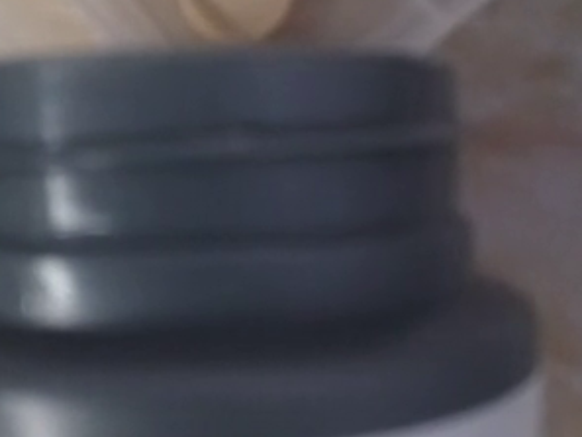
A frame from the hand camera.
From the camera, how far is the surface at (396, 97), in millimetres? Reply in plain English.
That's 65mm.
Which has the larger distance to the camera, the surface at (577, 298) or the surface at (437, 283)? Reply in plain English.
Farther: the surface at (577, 298)
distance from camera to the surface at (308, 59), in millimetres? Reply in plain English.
That's 60mm.
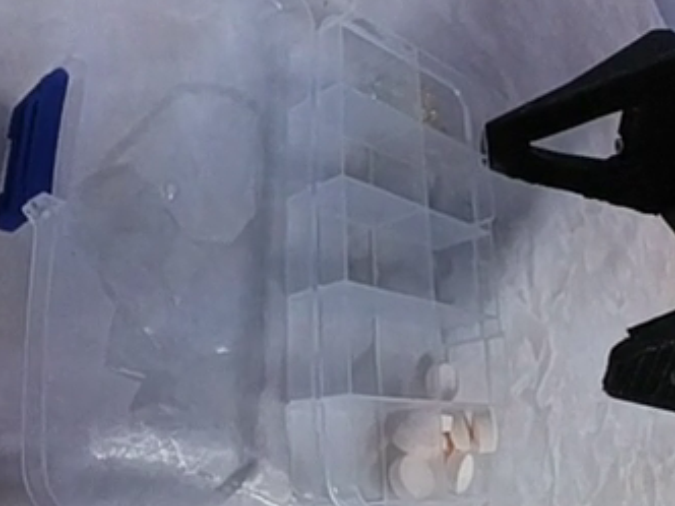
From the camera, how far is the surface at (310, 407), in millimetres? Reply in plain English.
That's 168mm.
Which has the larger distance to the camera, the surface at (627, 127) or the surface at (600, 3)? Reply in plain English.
Farther: the surface at (600, 3)
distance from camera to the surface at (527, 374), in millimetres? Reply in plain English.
That's 237mm.
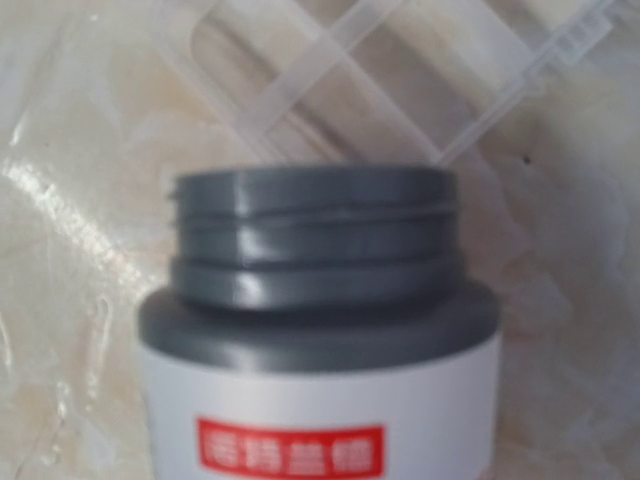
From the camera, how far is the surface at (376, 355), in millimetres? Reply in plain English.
That's 72mm.
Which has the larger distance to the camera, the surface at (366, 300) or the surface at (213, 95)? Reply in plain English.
Farther: the surface at (213, 95)
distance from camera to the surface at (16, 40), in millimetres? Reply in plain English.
That's 122mm.
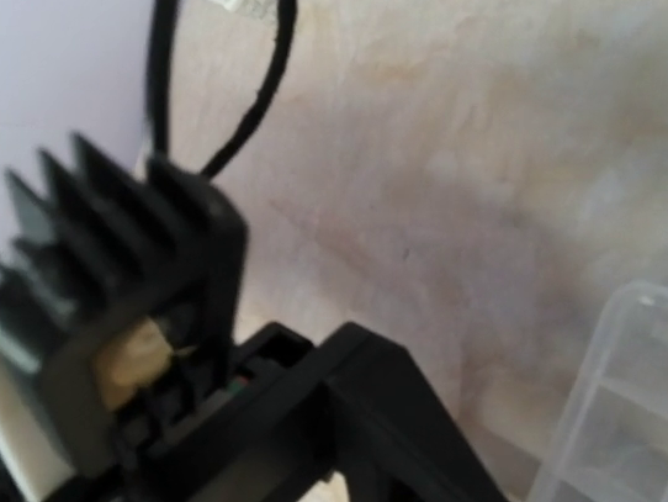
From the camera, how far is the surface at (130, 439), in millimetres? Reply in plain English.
That's 100mm.
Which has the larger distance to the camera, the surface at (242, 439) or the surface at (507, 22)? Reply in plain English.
Farther: the surface at (507, 22)
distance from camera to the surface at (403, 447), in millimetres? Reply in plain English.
That's 134mm.
